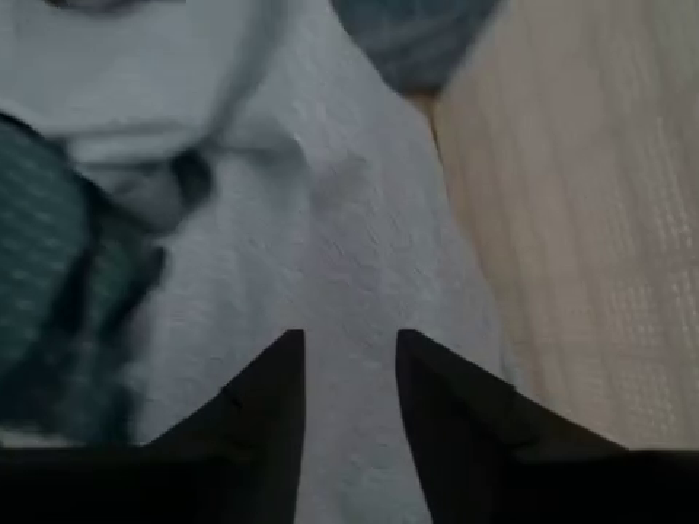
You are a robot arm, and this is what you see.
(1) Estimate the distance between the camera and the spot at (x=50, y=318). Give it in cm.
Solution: approximately 13.6 cm
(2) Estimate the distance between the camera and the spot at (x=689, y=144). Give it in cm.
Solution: approximately 14.1 cm
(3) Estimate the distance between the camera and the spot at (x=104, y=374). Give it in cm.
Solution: approximately 15.2 cm
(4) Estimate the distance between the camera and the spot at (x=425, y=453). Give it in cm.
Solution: approximately 8.6 cm
